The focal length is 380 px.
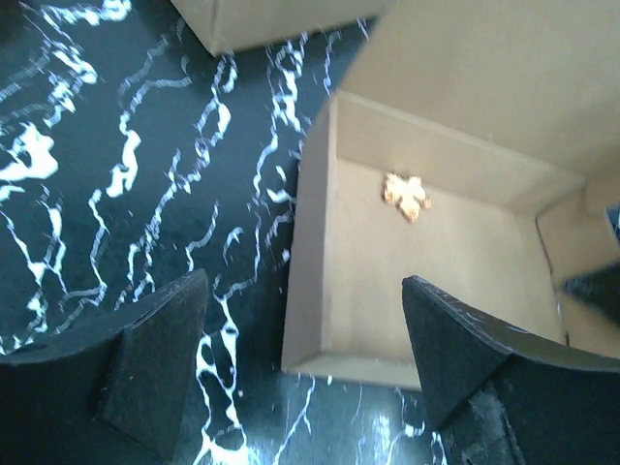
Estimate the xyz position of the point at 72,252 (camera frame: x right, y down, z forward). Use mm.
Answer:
(-143, 10, 223)

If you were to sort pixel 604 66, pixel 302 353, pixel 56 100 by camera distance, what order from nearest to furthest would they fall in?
1. pixel 302 353
2. pixel 604 66
3. pixel 56 100

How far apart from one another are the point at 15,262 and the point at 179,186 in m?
0.104

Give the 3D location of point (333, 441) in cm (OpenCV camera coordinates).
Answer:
(1.4, 12.9, 23.5)

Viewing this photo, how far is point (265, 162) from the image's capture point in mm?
296

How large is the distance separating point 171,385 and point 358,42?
39.3 cm

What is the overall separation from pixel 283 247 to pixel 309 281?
6.1cm

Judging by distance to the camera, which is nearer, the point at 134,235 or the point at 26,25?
the point at 134,235

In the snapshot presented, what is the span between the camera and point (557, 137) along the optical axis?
0.950ft

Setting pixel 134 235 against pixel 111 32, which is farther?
pixel 111 32

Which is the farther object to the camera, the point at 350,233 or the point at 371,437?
the point at 350,233

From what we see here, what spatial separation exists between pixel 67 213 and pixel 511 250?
1.177 ft

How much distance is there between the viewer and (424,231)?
0.319m

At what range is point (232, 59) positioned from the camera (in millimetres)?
324

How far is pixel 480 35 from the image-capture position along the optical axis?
222 millimetres

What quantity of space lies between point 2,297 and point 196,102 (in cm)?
18.3

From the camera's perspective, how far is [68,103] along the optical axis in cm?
25.7

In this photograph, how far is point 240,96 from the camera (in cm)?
31.2

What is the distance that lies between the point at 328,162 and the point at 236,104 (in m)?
0.121

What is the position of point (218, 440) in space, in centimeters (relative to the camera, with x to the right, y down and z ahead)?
(-5.3, 11.6, 21.3)

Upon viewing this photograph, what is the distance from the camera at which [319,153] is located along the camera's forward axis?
0.257 meters

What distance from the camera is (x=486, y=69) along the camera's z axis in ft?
0.794

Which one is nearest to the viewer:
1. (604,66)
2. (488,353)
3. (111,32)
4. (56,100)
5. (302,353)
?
(488,353)
